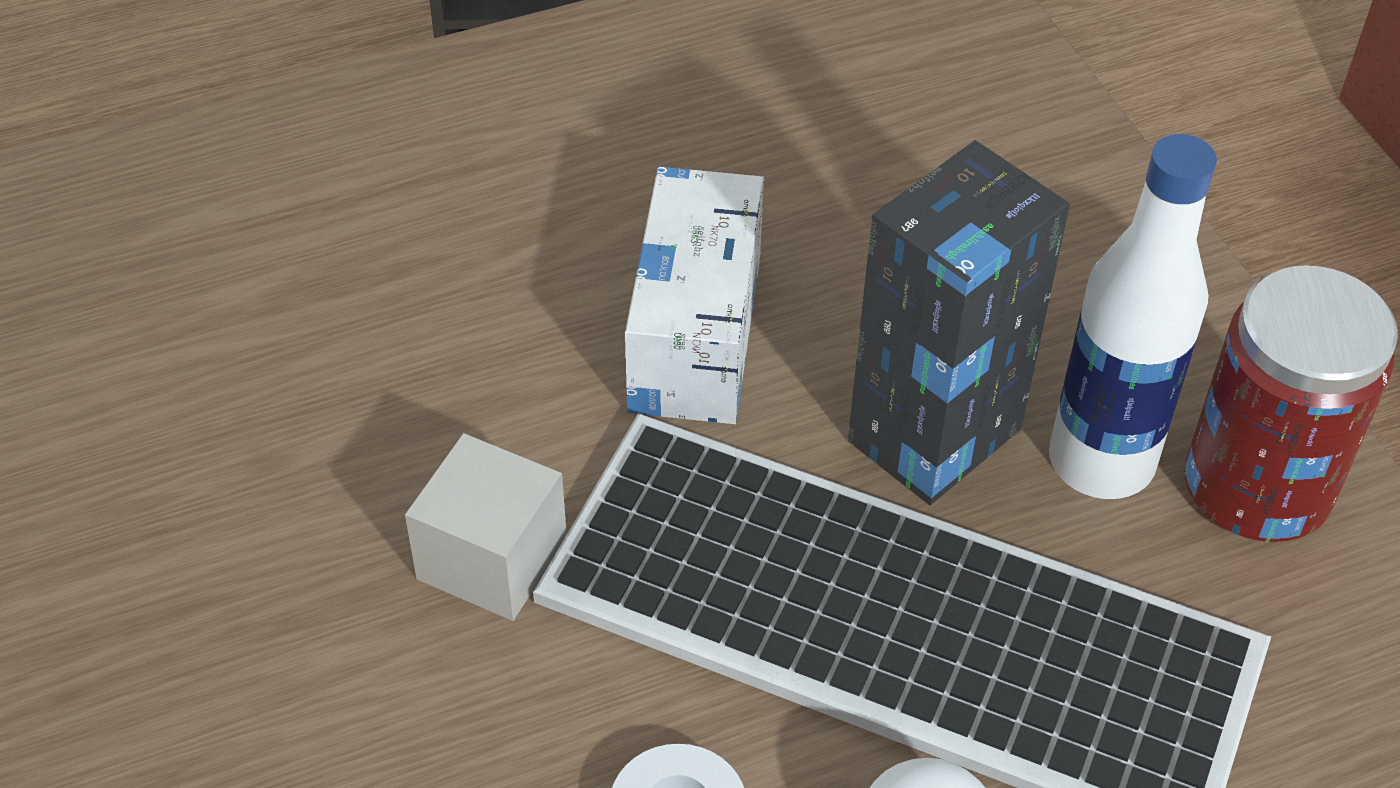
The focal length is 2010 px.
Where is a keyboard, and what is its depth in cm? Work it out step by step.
Location: (902, 621)
Edge pixels: (580, 513), (1237, 744)
Size in pixels = sqrt((1237 - 580)^2 + (744 - 513)^2) = 696 px
True size: about 35.6 cm
Distance from the camera = focal length * true size / size in pixels = 2010 * 35.6 / 696 = 102.8 cm
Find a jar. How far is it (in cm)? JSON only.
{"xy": [1290, 402], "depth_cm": 98.8}
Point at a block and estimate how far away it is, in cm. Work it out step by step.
Location: (487, 526)
Edge pixels: (455, 595), (515, 455)
Size in pixels = sqrt((515 - 455)^2 + (595 - 455)^2) = 152 px
True size: about 8.1 cm
Distance from the camera = focal length * true size / size in pixels = 2010 * 8.1 / 152 = 107.1 cm
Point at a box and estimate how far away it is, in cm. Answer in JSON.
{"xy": [953, 318], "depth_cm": 97.9}
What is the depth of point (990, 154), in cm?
100.8
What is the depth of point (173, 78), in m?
2.569
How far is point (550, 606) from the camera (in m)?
1.047
